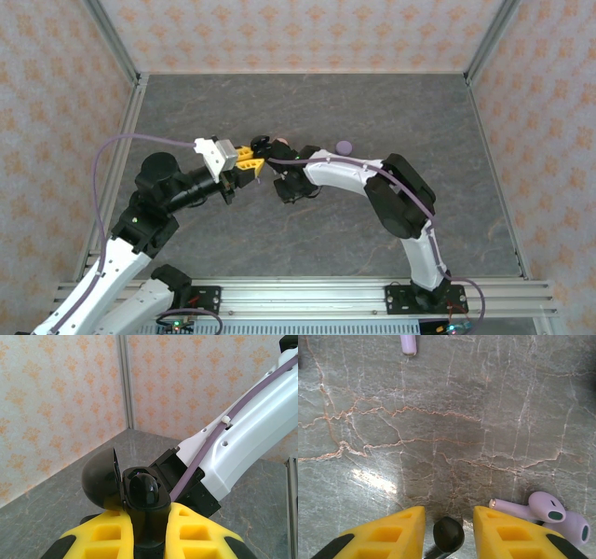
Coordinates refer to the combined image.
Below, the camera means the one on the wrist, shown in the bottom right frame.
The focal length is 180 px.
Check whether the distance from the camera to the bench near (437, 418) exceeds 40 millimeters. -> Yes
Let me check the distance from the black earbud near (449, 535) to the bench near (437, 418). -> roughly 56 millimeters
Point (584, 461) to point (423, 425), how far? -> Roughly 79 millimeters in a straight line.
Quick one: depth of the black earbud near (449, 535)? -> Somewhere near 88 millimeters.
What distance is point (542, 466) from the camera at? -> Maybe 89 millimeters.
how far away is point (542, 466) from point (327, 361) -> Straight line: 113 millimeters.
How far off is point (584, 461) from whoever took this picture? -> 88 millimeters from the camera.
